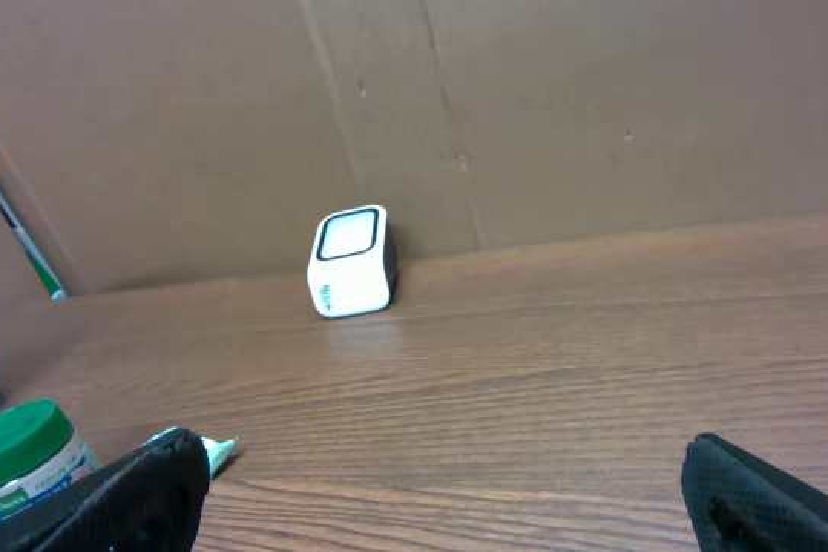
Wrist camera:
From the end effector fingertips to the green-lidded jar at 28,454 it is 14.8 inches.
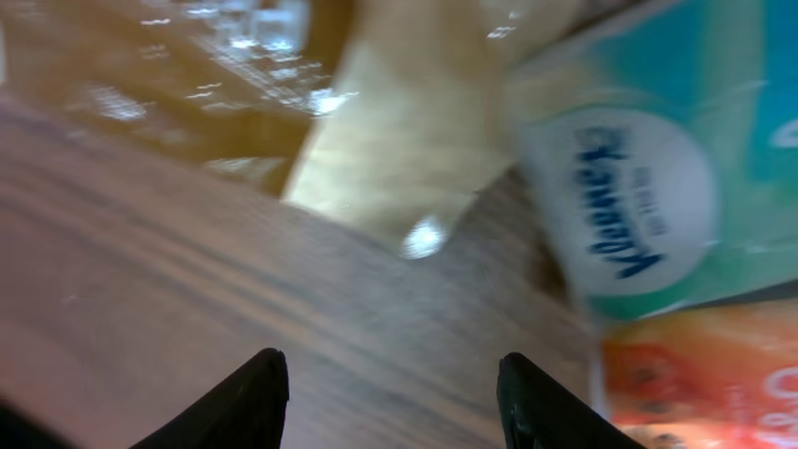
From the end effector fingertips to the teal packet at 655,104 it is 2.9 inches.
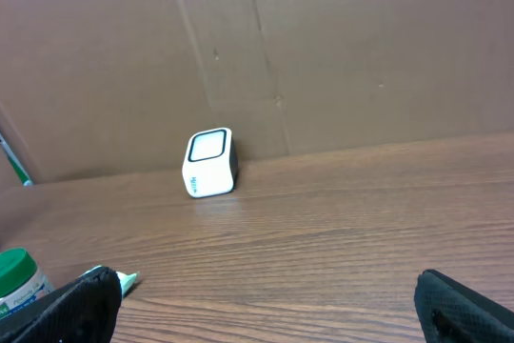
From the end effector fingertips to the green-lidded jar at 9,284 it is 14.8 inches.
